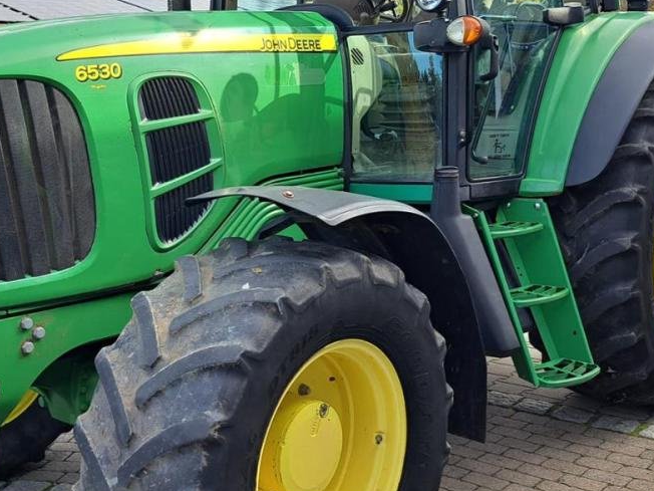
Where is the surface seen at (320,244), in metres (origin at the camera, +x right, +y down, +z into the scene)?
(-0.02, 0.00, 2.68)

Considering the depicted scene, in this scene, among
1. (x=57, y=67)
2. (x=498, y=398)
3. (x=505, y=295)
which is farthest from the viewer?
(x=498, y=398)

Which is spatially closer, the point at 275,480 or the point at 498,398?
the point at 275,480

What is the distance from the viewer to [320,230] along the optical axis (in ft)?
9.31

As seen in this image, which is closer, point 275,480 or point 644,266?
point 275,480

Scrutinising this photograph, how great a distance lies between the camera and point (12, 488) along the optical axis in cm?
388

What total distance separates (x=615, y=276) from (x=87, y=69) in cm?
222

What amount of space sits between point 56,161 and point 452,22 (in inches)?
56.4

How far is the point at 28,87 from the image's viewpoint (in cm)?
267

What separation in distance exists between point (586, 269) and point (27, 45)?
2.31 meters

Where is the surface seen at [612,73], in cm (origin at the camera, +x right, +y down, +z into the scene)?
(119, -72, 394)

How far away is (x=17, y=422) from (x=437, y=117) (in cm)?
208

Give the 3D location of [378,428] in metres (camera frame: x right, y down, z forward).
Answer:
(0.15, 0.54, 2.82)

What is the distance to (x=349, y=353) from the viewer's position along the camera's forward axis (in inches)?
105

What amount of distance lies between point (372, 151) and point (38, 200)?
1.38 metres

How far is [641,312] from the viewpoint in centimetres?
380

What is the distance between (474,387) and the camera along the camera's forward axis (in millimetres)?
3143

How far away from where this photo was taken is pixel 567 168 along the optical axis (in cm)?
376

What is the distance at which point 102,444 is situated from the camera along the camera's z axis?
228 cm

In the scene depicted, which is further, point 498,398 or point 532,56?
point 498,398

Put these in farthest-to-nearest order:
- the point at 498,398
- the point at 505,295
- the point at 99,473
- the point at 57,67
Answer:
the point at 498,398 > the point at 505,295 > the point at 57,67 > the point at 99,473

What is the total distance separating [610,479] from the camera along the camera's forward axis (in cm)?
373

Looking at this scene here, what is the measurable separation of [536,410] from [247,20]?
234 centimetres
